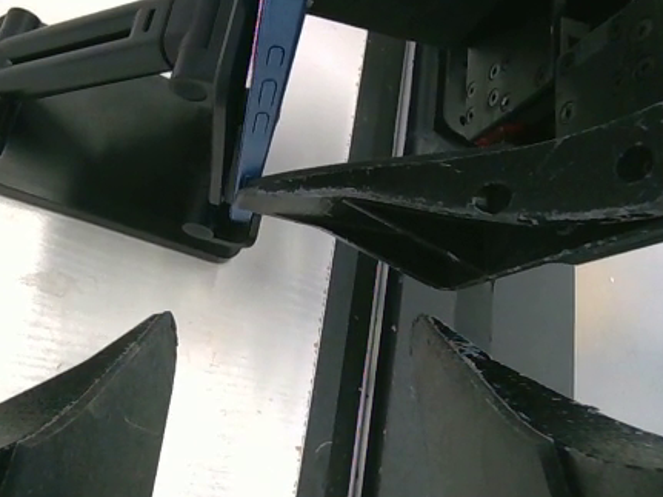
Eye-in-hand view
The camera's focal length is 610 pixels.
Prompt: Which sits in front relative to the camera, the point at column 351, row 436 or the black phone stand at column 97, row 142?
A) the point at column 351, row 436
B) the black phone stand at column 97, row 142
Response: B) the black phone stand at column 97, row 142

Prompt: Between the point at column 539, row 77 and the black phone stand at column 97, row 142, what's the distance?
A) 0.077 m
B) 0.335 m
C) 0.161 m
D) 0.697 m
Response: C) 0.161 m

Prompt: Guess how far the point at column 46, row 274 is from the lens.
A) 0.442 m
B) 0.214 m
C) 0.911 m
D) 0.104 m
Response: B) 0.214 m

Prompt: The point at column 283, row 303 or the point at column 45, row 263: which one is farther away from the camera?
A) the point at column 45, row 263
B) the point at column 283, row 303
Response: B) the point at column 283, row 303

Prompt: Distance of the point at column 349, row 380 from the lens?
A) 0.279 m
B) 0.548 m
Response: A) 0.279 m

Prompt: Given the point at column 539, row 77 and the point at column 603, row 390, return the one closer to the camera.
A) the point at column 603, row 390
B) the point at column 539, row 77
Response: B) the point at column 539, row 77

